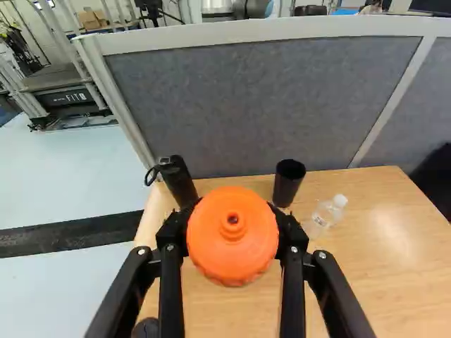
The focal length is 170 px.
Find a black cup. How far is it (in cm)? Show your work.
Pixel: (290, 170)
Edges: (275, 178), (297, 188)
Size in the image = √((297 - 275)² + (188 - 178)²) = 24 px
Real size ≈ 7.4 cm
Distance from the camera = focal length · real size / size in the image = 170 · 7.4 / 24 = 52.4 cm
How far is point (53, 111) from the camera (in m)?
2.369
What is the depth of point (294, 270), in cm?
10.8
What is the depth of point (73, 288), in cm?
107.8
